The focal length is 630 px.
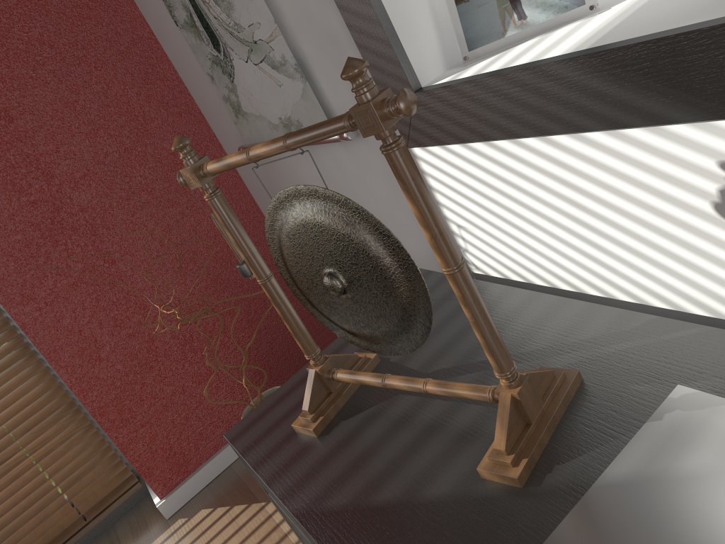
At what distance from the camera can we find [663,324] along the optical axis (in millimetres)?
831

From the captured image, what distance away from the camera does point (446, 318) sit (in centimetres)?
112

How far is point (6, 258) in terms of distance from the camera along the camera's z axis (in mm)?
1835

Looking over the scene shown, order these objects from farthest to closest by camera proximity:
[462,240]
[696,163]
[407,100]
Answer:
[462,240]
[696,163]
[407,100]

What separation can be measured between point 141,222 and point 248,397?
725 millimetres

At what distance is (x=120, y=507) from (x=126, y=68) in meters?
1.53

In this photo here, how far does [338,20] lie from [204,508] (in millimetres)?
1645

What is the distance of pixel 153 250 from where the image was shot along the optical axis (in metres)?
2.04

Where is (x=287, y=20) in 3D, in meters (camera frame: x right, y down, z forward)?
(-0.15, -0.51, 1.26)

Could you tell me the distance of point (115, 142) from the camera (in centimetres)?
194

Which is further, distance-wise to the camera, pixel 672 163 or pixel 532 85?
pixel 532 85

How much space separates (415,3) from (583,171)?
0.40 metres

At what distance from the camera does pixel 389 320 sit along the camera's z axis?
825mm

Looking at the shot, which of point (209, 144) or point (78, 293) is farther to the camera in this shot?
point (209, 144)

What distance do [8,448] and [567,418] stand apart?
195 centimetres

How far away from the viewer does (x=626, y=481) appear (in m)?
0.66

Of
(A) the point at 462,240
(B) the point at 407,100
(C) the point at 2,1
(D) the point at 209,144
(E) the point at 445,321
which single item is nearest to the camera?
(B) the point at 407,100

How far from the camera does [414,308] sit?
791 mm

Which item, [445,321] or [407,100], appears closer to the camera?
[407,100]

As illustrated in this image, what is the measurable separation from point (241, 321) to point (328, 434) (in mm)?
1274

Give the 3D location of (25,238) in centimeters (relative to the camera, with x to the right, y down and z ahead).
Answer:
(-99, -10, 185)

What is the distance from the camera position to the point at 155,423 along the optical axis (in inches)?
82.8

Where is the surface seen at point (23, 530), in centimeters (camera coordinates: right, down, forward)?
(-114, 87, 210)
